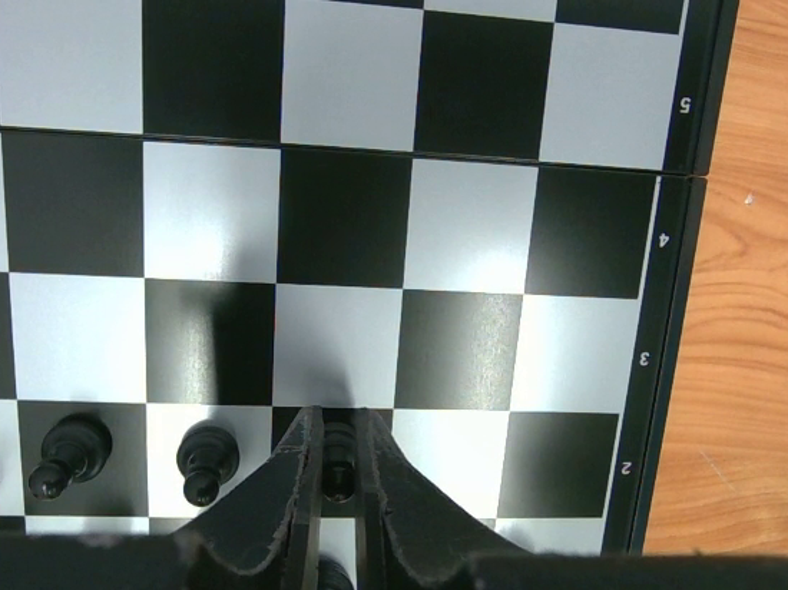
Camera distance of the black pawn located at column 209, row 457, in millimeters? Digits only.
153
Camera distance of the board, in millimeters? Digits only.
146
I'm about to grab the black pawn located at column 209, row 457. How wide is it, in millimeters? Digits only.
15
